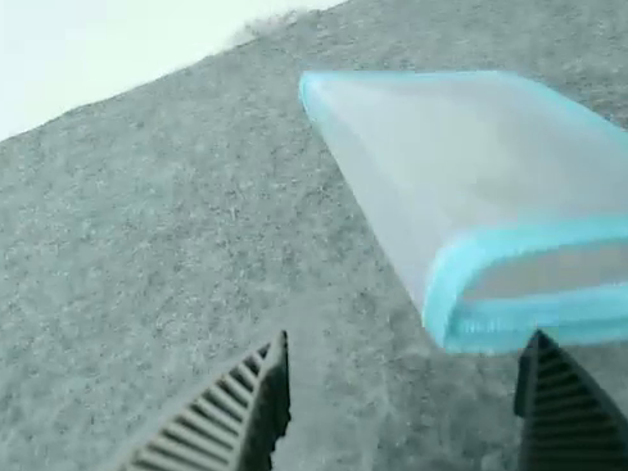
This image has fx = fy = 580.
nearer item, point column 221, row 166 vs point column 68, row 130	point column 221, row 166
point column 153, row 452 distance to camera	9.1 cm
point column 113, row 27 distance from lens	39.0 cm
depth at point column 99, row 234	32.5 cm
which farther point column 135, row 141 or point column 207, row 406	point column 135, row 141
